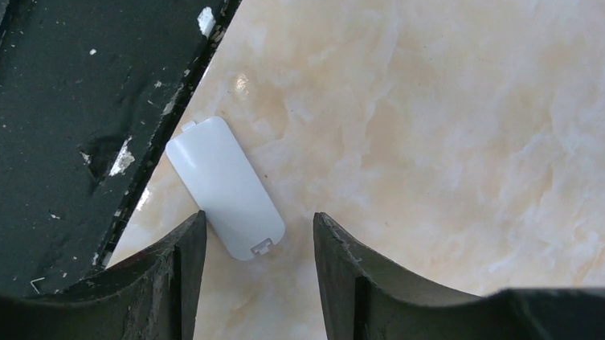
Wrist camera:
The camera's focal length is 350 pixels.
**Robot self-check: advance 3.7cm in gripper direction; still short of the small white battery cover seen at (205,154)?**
nope

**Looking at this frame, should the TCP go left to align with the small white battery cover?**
yep

